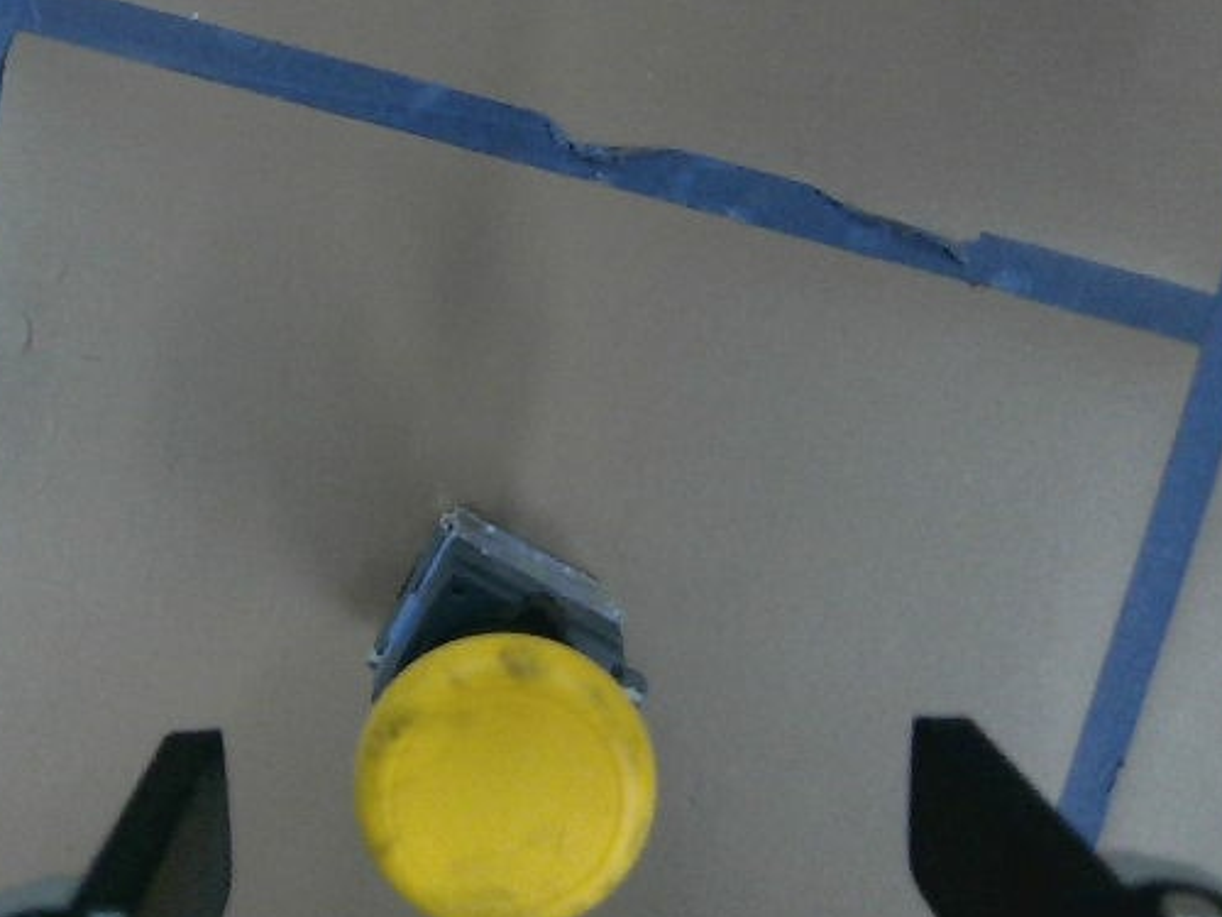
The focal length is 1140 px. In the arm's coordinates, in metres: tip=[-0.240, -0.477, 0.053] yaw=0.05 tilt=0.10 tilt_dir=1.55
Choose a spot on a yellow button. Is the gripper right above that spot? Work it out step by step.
Yellow button: at (507, 764)
Spot straight below the gripper: (560, 751)
Offset right in the image ≈ -0.008 m
Offset up in the image ≈ 0.005 m
Image right, in the arm's axes = (cos(yaw), sin(yaw)) = (cos(0.05), sin(0.05)) = (0.999, 0.050)
Image up, in the arm's axes = (-sin(yaw), cos(yaw)) = (-0.050, 0.999)
Move = offset right * image right + offset up * image up = -0.008 * (0.999, 0.050) + 0.005 * (-0.050, 0.999) = (-0.008, 0.005) m
Goal = tip + move = (-0.240, -0.477) + (-0.008, 0.005) = (-0.248, -0.472) m
Distance to move = sqrt((-0.008)^2 + 0.005^2) = 0.009 m
Lined up (within 0.02 m)? 0.009 < 0.02, so yes
